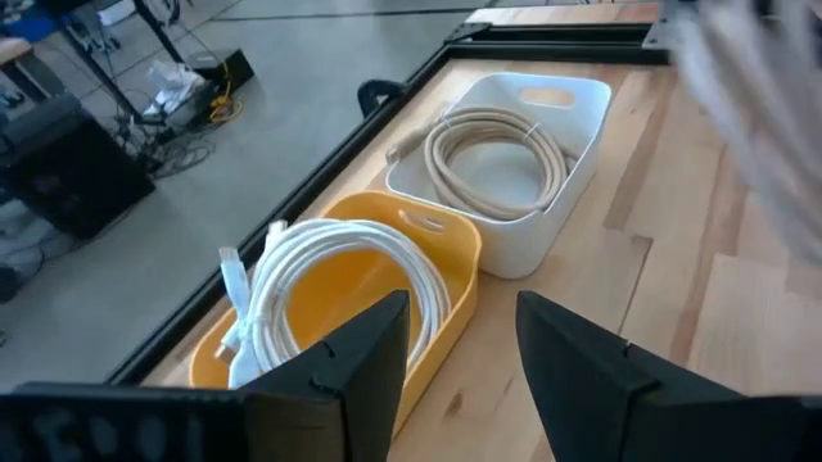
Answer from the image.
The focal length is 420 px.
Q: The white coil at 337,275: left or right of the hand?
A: left
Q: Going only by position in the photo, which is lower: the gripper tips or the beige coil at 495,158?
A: the gripper tips
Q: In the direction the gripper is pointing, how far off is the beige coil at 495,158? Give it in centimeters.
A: approximately 37.3 cm
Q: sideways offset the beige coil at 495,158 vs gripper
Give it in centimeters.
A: right by 7.9 cm
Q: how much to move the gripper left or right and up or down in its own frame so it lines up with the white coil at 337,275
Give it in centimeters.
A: left by 8.1 cm; down by 10.9 cm
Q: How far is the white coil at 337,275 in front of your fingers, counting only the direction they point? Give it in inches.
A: approximately 9.7 in
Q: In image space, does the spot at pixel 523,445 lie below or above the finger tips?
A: below
